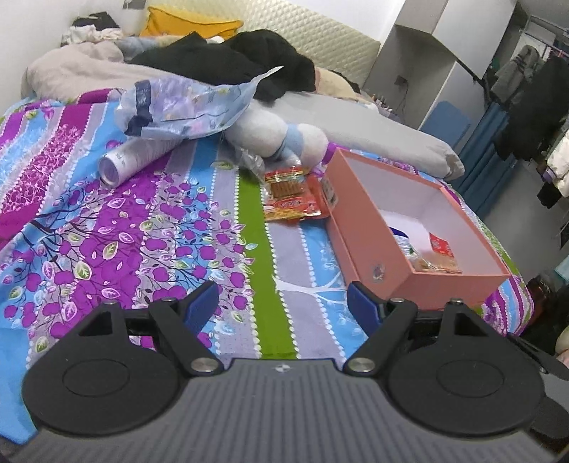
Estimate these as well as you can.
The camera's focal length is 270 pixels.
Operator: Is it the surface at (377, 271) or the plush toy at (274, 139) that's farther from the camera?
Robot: The plush toy at (274, 139) is further.
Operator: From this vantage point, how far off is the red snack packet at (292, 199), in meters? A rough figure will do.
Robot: Approximately 0.48 m.
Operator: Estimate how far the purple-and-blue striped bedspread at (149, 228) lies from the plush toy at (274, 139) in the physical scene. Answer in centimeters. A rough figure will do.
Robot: The distance is about 31 cm.
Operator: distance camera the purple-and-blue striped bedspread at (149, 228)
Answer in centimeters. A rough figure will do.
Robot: It's 33 cm away.
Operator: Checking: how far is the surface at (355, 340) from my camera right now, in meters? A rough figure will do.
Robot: Its depth is about 0.32 m.
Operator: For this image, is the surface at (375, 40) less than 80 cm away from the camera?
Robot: No
